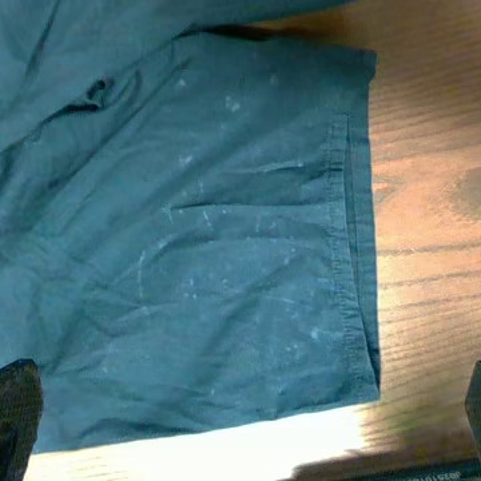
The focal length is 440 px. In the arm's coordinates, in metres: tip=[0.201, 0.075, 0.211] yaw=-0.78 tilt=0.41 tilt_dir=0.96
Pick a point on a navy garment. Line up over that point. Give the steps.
Navy garment: at (100, 195)
Where the gripper would land: (276, 280)
Error right in the picture ≈ -0.128 m
Error up in the picture ≈ 0.062 m
Picture right, in the arm's axes = (cos(yaw), sin(yaw)) = (cos(-0.78), sin(-0.78)) = (0.711, -0.703)
Picture up, in the arm's axes = (-sin(yaw), cos(yaw)) = (0.703, 0.711)
Move = error right × picture right + error up × picture up = -0.128 × (0.711, -0.703) + 0.062 × (0.703, 0.711) = (-0.047, 0.134) m
New position = tip + move = (0.201, 0.075) + (-0.047, 0.134) = (0.154, 0.209) m
Length of the move = √((-0.047)² + 0.134²) = 0.142 m
Already lined up (within 0.02 m)? 0.142 ≥ 0.02, so no
